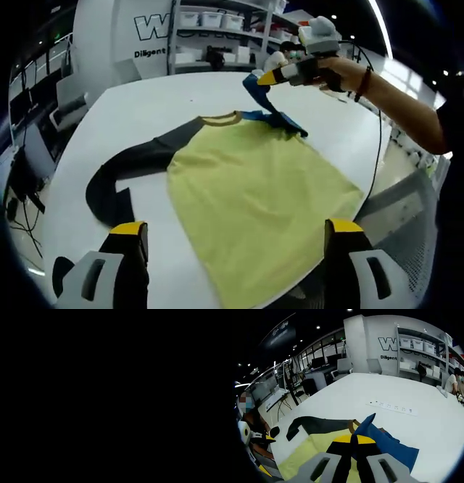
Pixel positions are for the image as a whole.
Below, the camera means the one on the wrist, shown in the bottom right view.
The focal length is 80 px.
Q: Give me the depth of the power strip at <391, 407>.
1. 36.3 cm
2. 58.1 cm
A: 1. 36.3 cm
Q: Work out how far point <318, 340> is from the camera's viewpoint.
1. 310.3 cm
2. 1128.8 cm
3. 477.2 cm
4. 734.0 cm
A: 1. 310.3 cm
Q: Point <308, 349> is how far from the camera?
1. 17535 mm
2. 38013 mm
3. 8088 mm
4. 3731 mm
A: 4. 3731 mm
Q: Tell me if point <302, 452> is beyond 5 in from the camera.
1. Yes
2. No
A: 1. Yes
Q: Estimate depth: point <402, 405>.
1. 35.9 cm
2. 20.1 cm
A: 1. 35.9 cm
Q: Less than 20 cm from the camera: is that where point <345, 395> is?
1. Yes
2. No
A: 2. No
